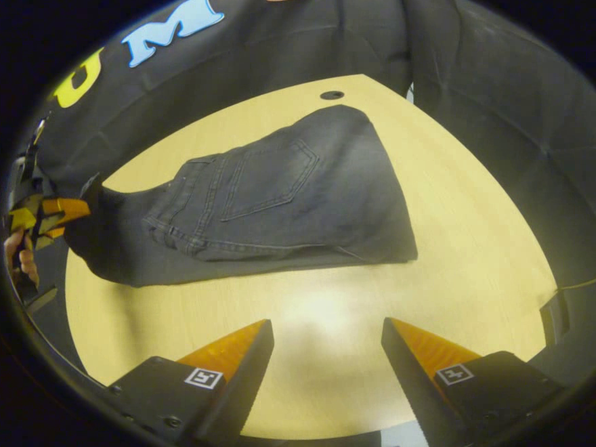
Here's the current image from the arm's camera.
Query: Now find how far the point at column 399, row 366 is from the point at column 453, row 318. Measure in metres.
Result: 0.117 metres
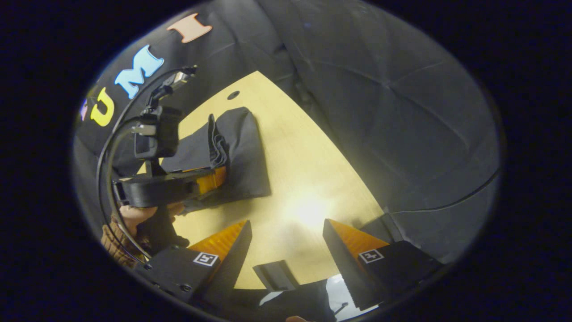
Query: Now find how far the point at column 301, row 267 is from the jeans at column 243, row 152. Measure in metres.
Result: 0.266 metres
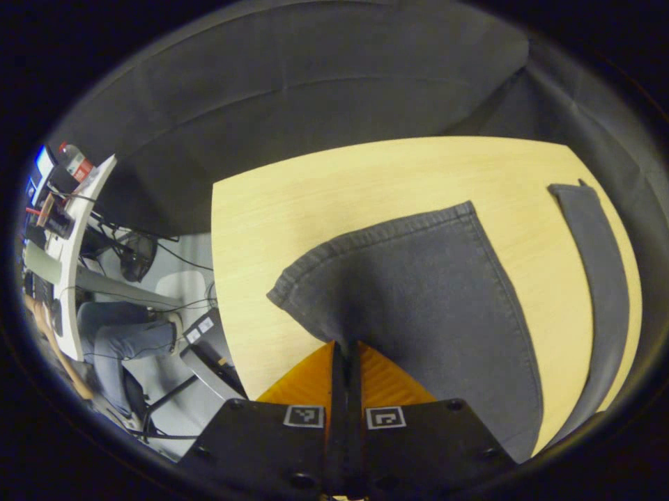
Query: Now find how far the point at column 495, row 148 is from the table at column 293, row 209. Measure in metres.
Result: 0.326 metres
